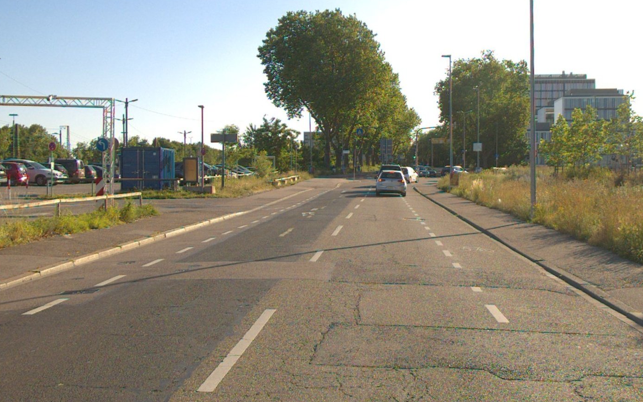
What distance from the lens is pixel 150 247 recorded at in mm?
14989

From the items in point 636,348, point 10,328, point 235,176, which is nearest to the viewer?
point 636,348

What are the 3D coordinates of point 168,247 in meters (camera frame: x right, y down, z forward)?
(-2.94, 0.85, 14.63)

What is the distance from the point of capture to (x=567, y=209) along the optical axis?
17848 mm

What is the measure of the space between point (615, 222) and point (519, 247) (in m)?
1.95

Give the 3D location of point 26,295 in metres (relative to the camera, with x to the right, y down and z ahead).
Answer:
(-3.58, 1.09, 9.31)

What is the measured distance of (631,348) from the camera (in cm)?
637

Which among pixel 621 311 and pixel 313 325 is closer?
pixel 313 325

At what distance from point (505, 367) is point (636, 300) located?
3.81m

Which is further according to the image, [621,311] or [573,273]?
[573,273]

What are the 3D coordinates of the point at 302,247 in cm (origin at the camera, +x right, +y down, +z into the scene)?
(-35, 81, 1370)

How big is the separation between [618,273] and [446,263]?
8.59ft

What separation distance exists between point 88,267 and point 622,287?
799 centimetres

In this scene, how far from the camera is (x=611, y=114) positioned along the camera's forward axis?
134 ft

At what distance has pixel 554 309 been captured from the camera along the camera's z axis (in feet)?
27.0

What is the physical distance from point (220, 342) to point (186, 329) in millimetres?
737

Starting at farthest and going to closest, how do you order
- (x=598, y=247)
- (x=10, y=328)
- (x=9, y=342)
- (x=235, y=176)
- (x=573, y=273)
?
1. (x=235, y=176)
2. (x=598, y=247)
3. (x=573, y=273)
4. (x=10, y=328)
5. (x=9, y=342)

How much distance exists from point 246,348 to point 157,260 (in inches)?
253

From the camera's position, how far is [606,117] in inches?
1640

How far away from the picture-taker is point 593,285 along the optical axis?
979 cm

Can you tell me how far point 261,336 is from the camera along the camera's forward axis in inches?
266

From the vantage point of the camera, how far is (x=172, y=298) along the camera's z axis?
8.75m
